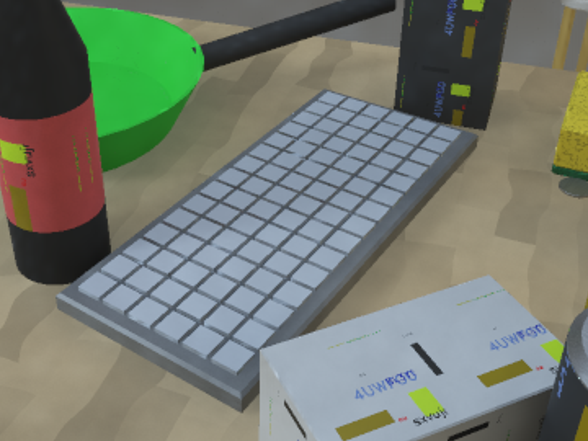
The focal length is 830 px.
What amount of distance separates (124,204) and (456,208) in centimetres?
22.3

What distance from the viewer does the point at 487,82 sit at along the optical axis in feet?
2.061

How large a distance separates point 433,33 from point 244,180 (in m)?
0.185

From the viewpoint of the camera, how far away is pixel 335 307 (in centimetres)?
48.9

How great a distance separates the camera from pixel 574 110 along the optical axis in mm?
602

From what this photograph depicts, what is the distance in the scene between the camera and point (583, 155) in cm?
59.0

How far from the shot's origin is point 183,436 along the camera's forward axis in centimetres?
41.2

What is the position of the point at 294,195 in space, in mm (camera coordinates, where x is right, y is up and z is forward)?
(0, 17, 548)

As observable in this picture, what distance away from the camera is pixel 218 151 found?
2.035 ft

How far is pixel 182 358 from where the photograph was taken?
0.434 meters

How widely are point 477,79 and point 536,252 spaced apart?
0.511 ft

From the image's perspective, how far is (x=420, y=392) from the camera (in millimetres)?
343

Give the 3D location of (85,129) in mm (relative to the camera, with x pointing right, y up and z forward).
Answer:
(-115, 50, 451)

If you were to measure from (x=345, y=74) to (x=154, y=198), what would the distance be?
0.237 meters
